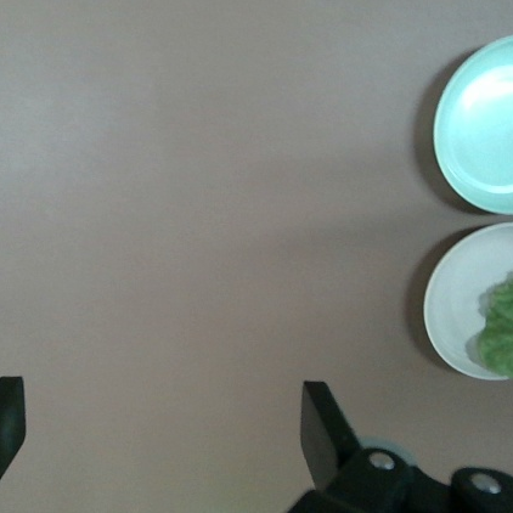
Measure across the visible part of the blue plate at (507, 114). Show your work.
Actual size ≈ 19.6 cm
Opposite edges: (506, 38), (506, 213)
Size in pixels = 213 - 38 = 175 px
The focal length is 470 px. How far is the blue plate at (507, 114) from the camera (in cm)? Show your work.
Distance = focal length * actual size / size in pixels = 470 * 19.6 / 175 = 52.6 cm
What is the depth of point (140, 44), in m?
0.532
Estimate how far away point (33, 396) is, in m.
0.608
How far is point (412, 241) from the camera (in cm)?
57.6
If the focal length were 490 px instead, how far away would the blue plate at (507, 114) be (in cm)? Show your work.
Distance = focal length * actual size / size in pixels = 490 * 19.6 / 175 = 54.9 cm
